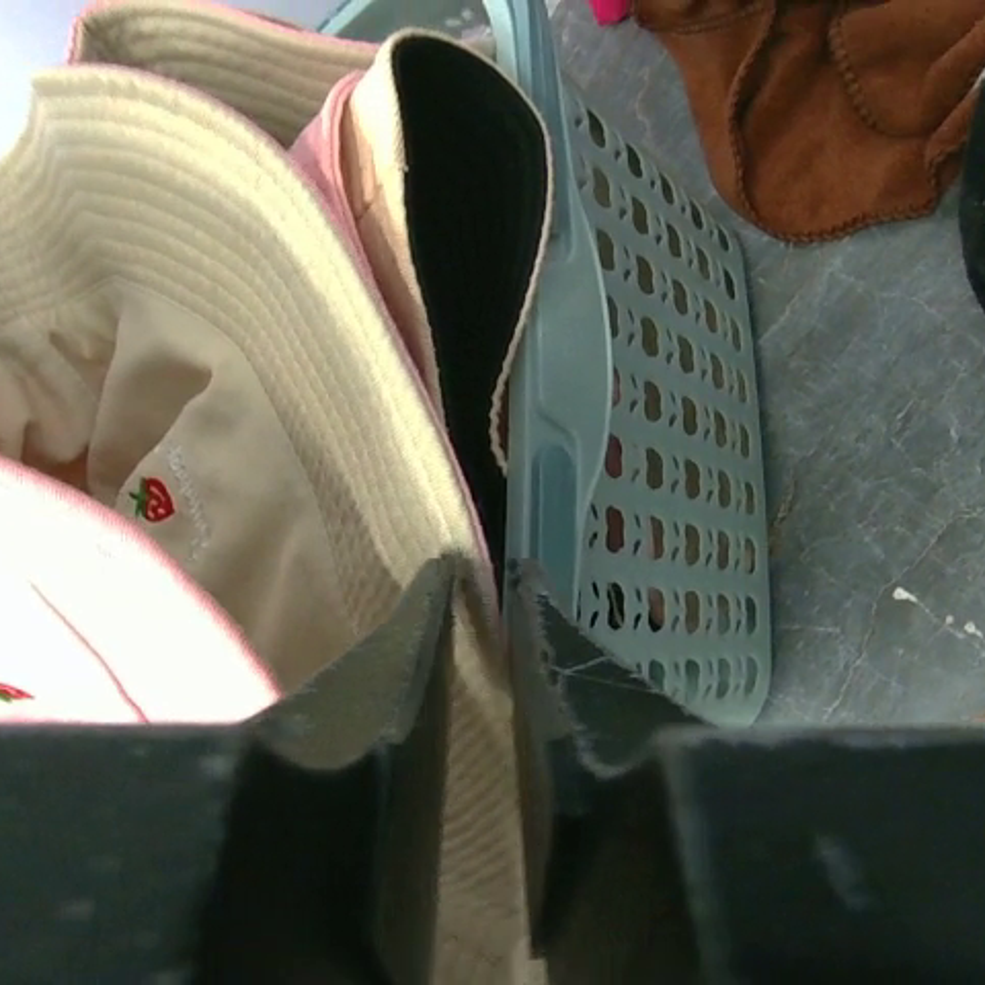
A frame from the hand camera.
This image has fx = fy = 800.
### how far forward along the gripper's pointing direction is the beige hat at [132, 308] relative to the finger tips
10.2 cm.

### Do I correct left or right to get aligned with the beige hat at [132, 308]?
Left.

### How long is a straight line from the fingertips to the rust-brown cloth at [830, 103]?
28.1 cm.

